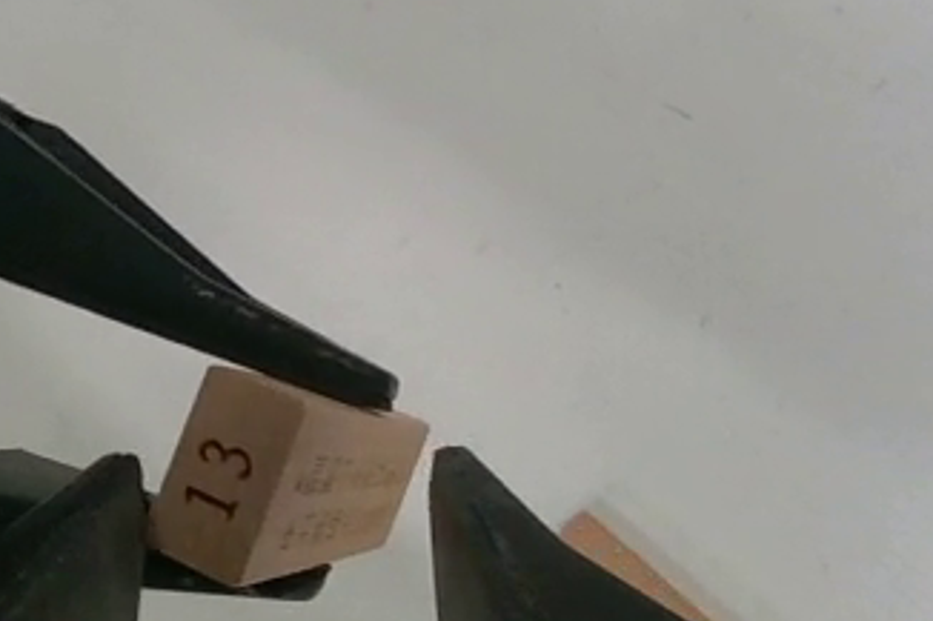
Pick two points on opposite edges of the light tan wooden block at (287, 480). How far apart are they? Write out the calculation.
Physical span ≈ 2.6 cm
Endpoints: (248, 585), (318, 400)
Span in pixels = √((318 - 248)² + (585 - 400)²) = 198 px
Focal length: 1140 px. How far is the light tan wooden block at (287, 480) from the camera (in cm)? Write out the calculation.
Distance from the camera = focal length × physical span / span in pixels = 1140 × 2.6 / 198 = 15.0 cm
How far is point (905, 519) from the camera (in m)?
0.34
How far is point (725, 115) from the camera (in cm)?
40.9
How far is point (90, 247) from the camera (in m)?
0.15
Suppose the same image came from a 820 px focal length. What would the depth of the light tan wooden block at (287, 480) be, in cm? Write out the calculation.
Distance from the camera = focal length × physical span / span in pixels = 820 × 2.6 / 198 = 10.8 cm
